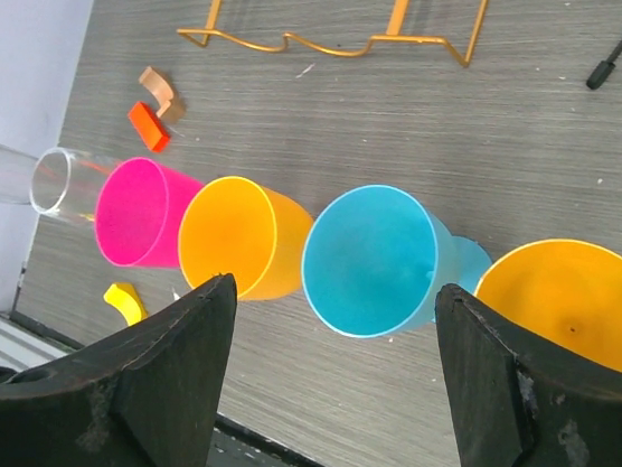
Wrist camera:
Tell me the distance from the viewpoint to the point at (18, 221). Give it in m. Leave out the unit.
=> 0.805
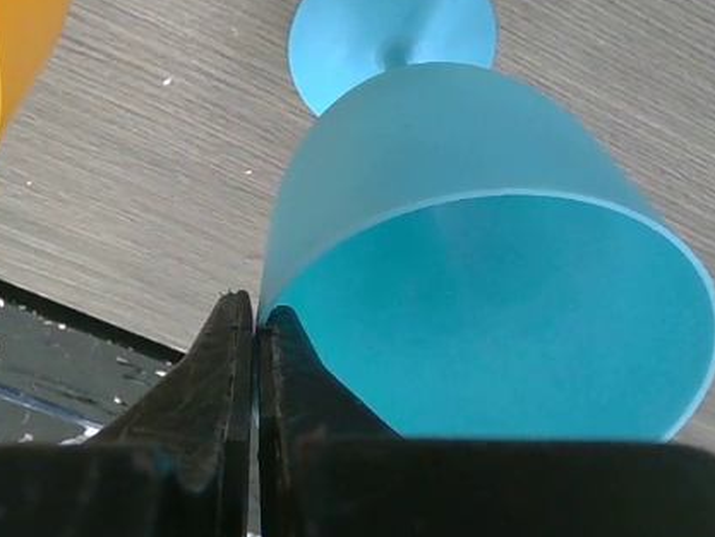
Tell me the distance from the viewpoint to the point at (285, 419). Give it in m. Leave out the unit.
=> 0.083
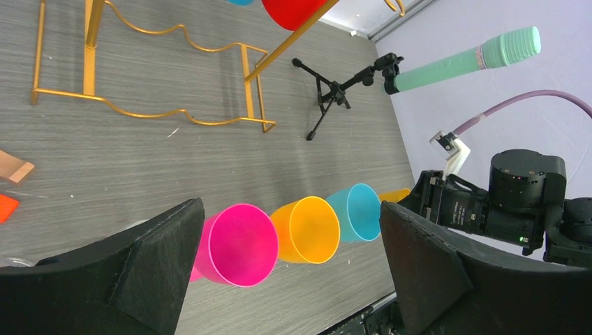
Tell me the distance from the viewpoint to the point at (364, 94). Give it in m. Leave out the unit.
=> 0.842
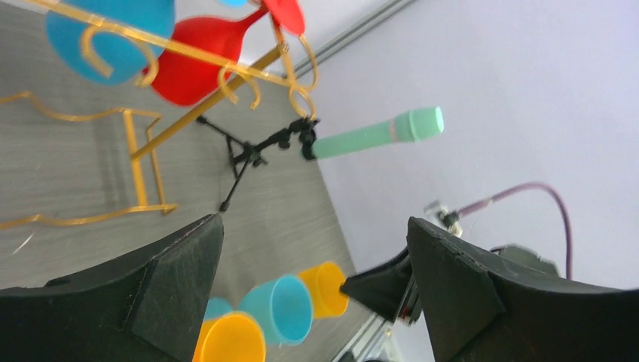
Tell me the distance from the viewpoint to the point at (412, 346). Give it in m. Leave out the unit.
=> 0.887
